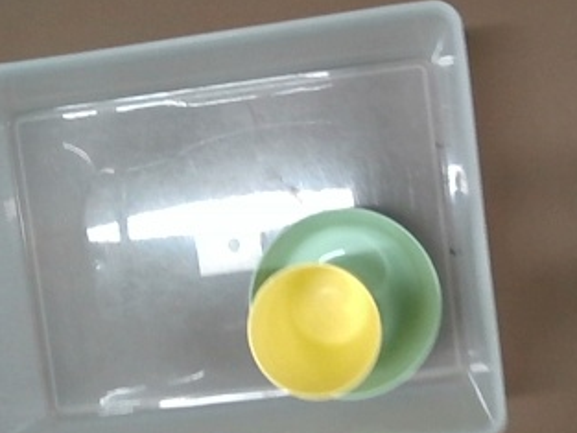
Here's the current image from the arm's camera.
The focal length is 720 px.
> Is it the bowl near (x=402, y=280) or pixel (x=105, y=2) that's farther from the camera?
Pixel (x=105, y=2)
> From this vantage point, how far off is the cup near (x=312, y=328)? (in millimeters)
412 millimeters
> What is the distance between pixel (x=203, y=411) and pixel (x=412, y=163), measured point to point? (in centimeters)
22.1 centimeters
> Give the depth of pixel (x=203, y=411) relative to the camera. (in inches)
19.4 inches
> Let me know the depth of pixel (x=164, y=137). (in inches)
19.9 inches
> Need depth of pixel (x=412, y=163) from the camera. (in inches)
18.9 inches
